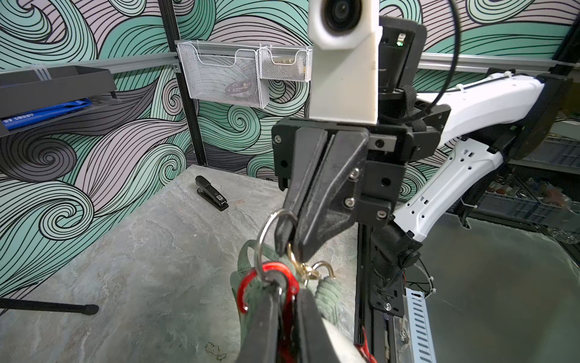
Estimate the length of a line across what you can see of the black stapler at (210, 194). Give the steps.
Real size ≈ 15.0 cm
Edges: (195, 179), (225, 209)
Size in the image = √((225 − 195)² + (209 − 179)²) = 42 px
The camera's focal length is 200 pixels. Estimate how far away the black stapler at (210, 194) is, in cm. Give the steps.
Distance from the camera = focal length × real size / size in the image = 200 × 15.0 / 42 = 71.4 cm
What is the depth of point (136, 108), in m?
0.634
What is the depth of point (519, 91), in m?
0.292
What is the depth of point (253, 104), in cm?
64.3
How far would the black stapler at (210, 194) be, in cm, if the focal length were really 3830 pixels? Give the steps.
Distance from the camera = focal length × real size / size in the image = 3830 × 15.0 / 42 = 1367.9 cm
